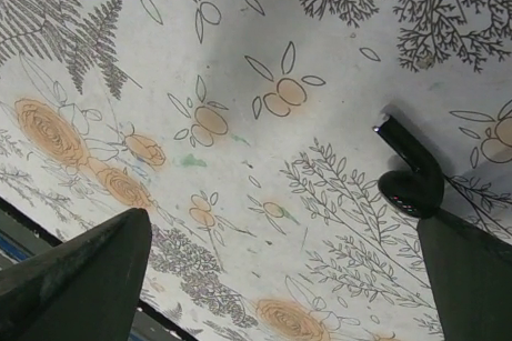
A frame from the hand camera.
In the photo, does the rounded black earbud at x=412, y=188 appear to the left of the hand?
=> no
